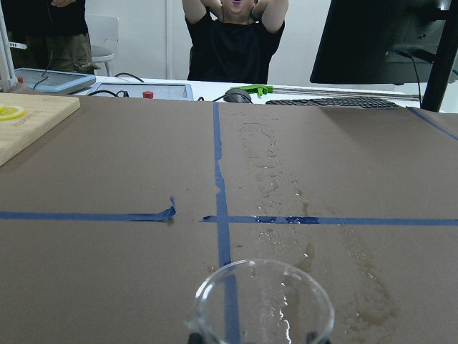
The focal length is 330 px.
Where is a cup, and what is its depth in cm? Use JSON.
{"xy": [256, 301], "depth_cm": 21.9}
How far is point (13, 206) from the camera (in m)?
0.294
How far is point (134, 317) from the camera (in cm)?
20.1
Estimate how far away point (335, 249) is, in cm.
27.1
